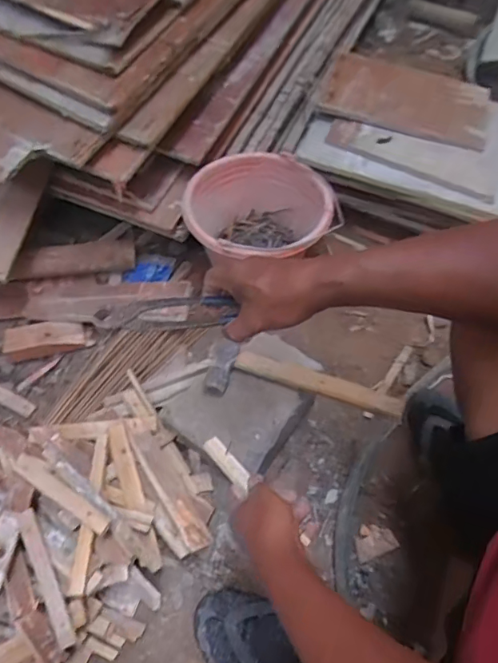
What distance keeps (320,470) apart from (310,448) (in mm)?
38

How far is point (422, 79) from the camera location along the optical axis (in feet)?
3.17

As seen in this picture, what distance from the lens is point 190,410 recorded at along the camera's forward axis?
0.73 m

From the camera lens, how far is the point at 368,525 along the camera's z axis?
30.36 inches

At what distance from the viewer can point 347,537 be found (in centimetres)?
76.2

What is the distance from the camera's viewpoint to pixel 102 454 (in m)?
0.71

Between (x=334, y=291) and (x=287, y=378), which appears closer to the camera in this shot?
(x=334, y=291)

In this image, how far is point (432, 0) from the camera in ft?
5.25

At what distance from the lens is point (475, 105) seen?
0.95 metres

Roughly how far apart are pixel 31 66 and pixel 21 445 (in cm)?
60.2

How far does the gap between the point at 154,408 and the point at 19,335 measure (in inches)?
12.55

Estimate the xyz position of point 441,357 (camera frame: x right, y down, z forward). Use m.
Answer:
(0.349, 0.047, 0.912)

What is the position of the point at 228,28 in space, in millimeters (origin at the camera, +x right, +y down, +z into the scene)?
(-37, -539, 900)

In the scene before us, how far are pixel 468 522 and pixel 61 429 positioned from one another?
639 mm

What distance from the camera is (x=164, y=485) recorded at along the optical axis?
69.4 centimetres

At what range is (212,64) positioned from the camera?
0.92 m

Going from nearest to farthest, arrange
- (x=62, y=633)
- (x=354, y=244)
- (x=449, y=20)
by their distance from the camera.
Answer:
(x=62, y=633), (x=354, y=244), (x=449, y=20)

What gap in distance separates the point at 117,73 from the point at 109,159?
12.9 cm

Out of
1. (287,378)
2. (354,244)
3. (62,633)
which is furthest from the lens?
(354,244)

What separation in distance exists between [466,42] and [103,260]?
121.5 cm

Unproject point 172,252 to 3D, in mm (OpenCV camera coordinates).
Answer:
(-162, -165, 1056)

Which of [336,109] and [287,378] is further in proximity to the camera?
[336,109]

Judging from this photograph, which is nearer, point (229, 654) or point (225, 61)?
point (229, 654)
